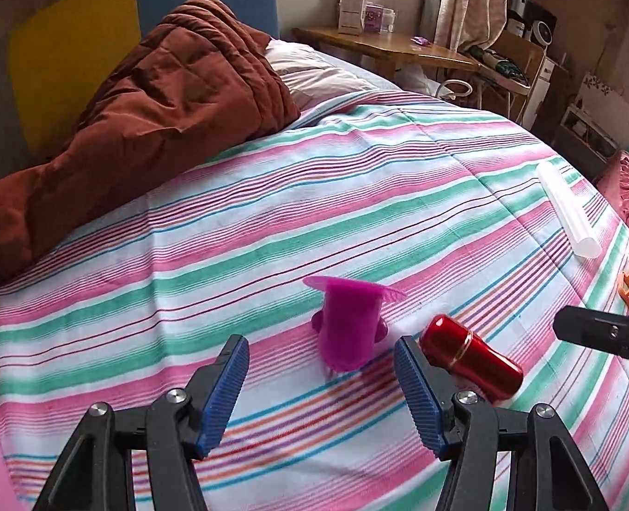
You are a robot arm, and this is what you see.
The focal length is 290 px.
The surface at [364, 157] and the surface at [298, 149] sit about 2.7 inches from each other.
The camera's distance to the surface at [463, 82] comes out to 26.1 inches.
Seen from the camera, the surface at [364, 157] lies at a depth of 10.7 inches.
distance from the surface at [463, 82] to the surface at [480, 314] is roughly 32.5 inches
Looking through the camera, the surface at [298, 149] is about 10.8 inches away.
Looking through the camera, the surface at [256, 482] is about 4.2 inches away.
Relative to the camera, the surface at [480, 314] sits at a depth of 6.9 inches.
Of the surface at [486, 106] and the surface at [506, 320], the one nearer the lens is the surface at [506, 320].
